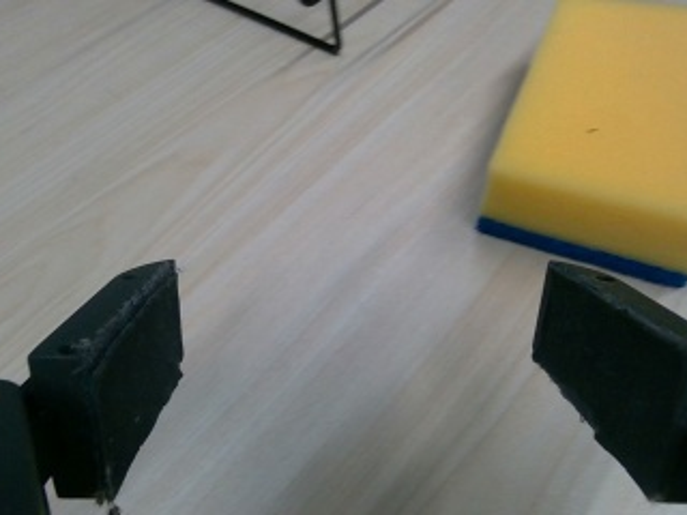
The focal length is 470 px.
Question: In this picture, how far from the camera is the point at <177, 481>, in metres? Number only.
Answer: 0.139

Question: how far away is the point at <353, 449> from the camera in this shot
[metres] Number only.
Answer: 0.140

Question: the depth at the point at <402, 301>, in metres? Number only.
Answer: 0.166

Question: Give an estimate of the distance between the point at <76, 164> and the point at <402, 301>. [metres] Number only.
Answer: 0.174

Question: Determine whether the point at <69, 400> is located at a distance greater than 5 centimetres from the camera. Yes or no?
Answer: yes

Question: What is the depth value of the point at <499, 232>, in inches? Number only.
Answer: 6.8

